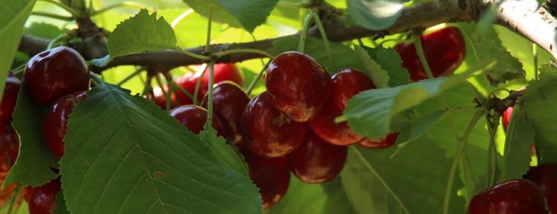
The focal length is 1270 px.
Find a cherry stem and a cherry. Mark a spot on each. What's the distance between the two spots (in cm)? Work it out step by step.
Cherry stem: pixel (323, 36), depth ≈ 44.0 cm
Cherry: pixel (338, 105), depth ≈ 41.1 cm
Difference across the image ≈ 2.4 cm
Depth difference = 44.0 − 41.1 = 2.9 cm
Straight-line distance = √(difference across the image² + depth difference²) = √(2.4² + 2.9²) = 3.8 cm
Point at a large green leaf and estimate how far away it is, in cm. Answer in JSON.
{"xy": [31, 144], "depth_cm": 41.2}
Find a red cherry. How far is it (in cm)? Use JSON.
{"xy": [434, 53], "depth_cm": 49.6}
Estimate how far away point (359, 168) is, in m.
0.486
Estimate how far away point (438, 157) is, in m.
0.471
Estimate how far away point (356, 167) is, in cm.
48.7
